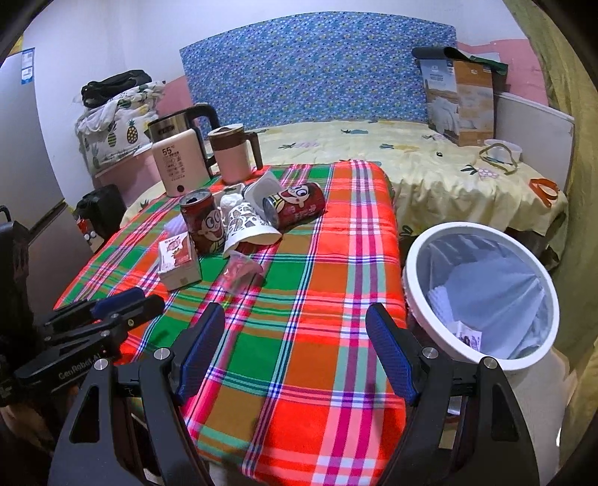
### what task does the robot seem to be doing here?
It seems to be clearing trash off the table into a bin.

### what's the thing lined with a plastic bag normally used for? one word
Trash

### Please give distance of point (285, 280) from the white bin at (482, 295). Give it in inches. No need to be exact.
Looks like 13 inches.

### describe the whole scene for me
A table with a red and green plaid cloth holds a cluster of cans, paper cups and other small items, with pitcher-like containers behind them. A white bin with a bag liner stands to the right, and a bed with a pale yellow patterned sheet is in the background. Black gripper jaws with blue pads reach in from the bottom of the frame.

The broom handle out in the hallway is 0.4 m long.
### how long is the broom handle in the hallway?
0.4 m

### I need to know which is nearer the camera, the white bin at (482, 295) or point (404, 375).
Point (404, 375) is the nearer one.

